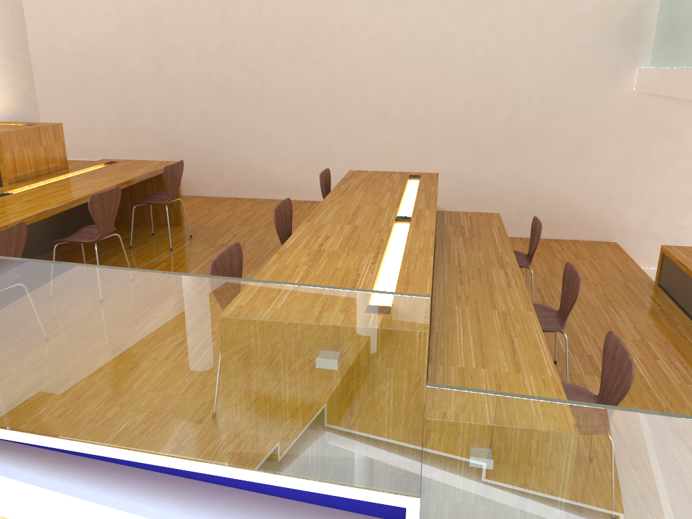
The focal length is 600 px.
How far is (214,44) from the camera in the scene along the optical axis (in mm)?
6416

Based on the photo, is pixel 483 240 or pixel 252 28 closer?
pixel 483 240

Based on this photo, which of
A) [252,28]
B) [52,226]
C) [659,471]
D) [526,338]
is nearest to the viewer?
[659,471]

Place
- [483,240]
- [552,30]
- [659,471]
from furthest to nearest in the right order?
1. [552,30]
2. [483,240]
3. [659,471]

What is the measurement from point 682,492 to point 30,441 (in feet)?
8.12

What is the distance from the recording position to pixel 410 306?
1.94m

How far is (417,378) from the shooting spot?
2.01 meters

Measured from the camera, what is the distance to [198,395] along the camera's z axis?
7.36 ft

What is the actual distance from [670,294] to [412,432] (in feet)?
12.2

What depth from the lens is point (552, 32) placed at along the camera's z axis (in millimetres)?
5874

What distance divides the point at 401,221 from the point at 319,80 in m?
3.32

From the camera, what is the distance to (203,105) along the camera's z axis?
6.64 meters

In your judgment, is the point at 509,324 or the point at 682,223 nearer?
the point at 509,324

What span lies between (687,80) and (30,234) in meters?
5.23

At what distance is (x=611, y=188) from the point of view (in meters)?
6.23

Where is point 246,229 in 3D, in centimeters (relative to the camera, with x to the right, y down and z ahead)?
(-92, -28, 559)

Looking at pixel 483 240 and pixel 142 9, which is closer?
pixel 483 240

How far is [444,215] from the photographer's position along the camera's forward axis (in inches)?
194

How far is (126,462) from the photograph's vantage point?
270cm

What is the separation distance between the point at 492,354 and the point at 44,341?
1826 millimetres

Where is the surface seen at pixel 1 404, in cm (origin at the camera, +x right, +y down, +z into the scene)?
(-143, 60, 249)

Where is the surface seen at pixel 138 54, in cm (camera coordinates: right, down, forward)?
(-228, -225, 658)

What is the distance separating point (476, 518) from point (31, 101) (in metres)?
5.09
